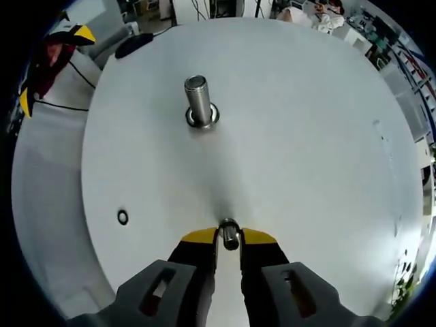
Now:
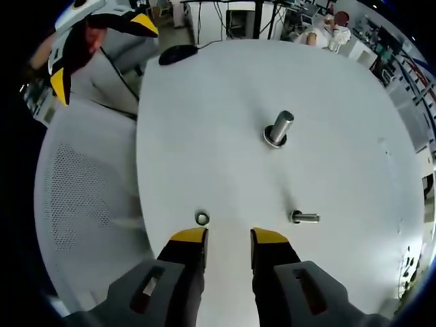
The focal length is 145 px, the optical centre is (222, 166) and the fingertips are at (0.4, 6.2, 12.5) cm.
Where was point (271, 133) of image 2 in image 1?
[193, 112]
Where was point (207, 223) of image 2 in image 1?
[126, 221]
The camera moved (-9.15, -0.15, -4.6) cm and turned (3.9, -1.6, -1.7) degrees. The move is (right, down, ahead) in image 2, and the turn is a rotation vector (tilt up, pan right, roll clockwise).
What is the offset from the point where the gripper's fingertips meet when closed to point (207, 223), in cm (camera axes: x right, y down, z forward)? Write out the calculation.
Match in image 1: (126, 221)
Lens distortion: too large to triangulate
Depth by eye: about 18.1 cm
Right of the camera: about -2.1 cm
Down from the camera: about 7.4 cm
Offset = (right, down, depth) - fingertips = (-2.1, 7.4, 18.1) - (0.4, 6.2, 12.5) = (-2.5, 1.2, 5.6) cm
Between the fingers? no
